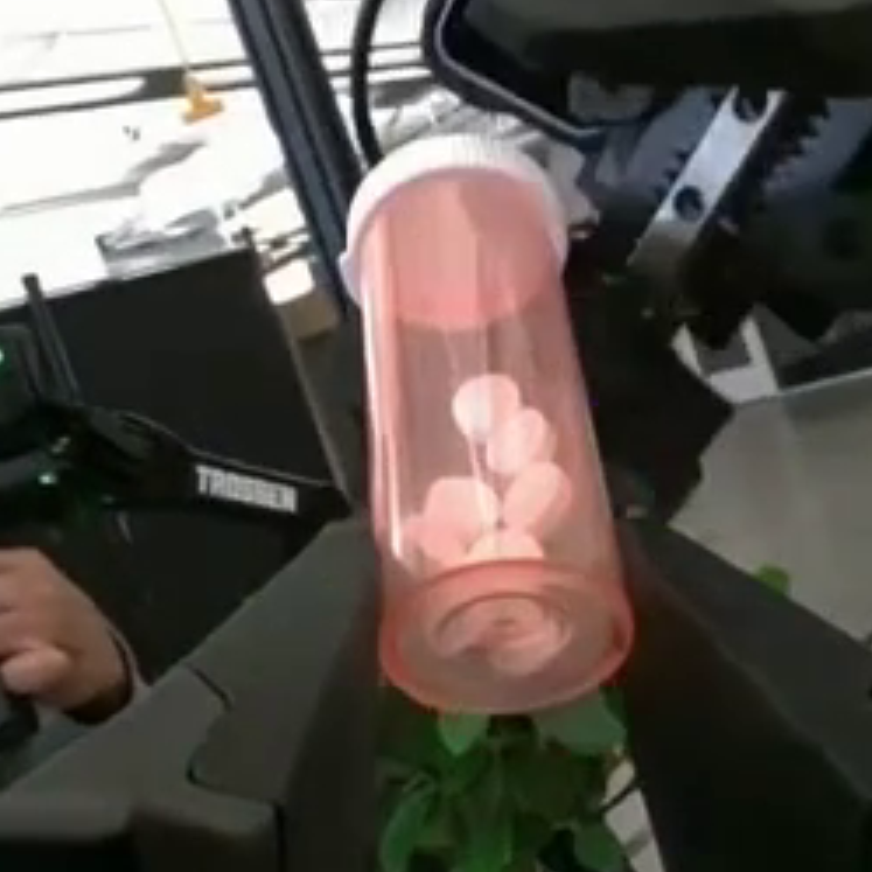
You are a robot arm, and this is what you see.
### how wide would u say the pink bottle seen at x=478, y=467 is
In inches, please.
0.9 inches

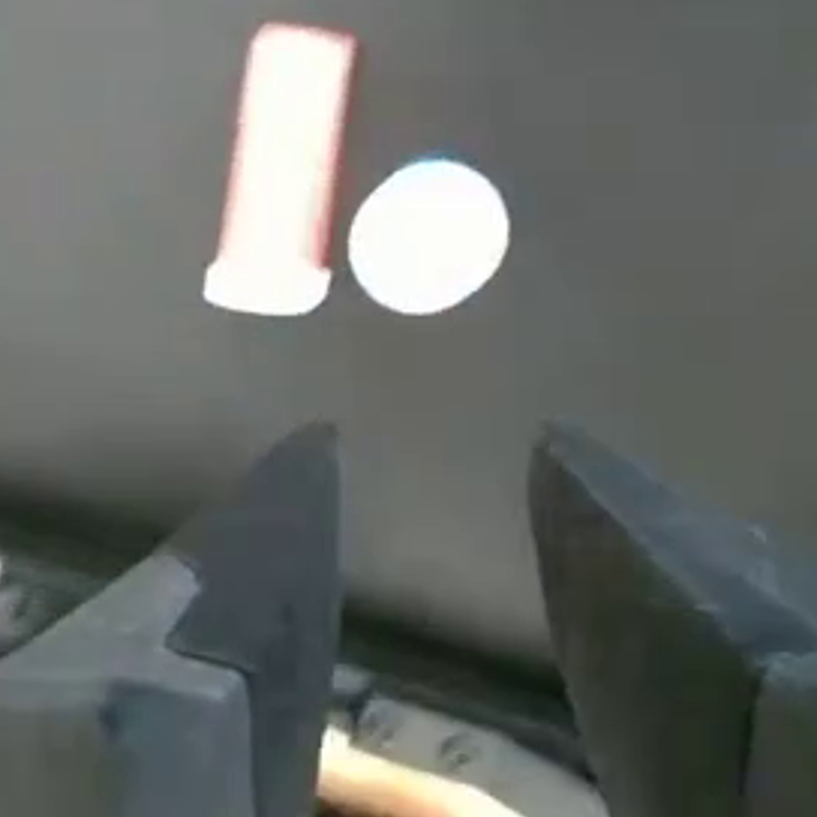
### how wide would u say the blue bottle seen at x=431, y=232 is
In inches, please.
1.3 inches

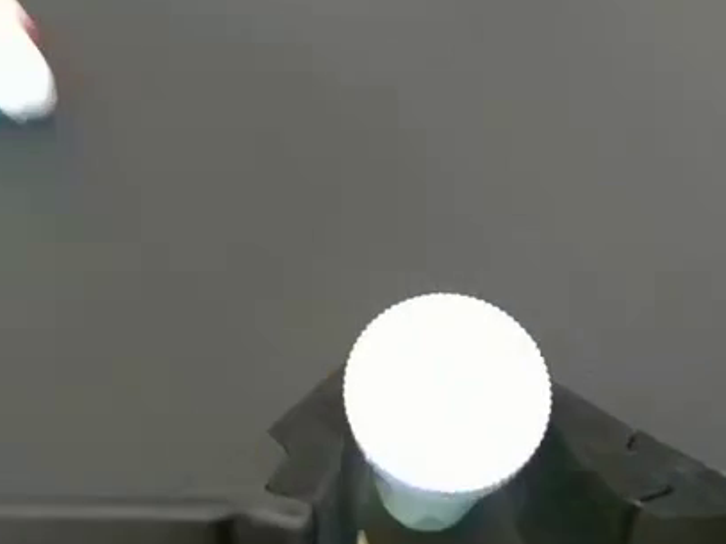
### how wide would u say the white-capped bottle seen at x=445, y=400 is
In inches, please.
1.1 inches

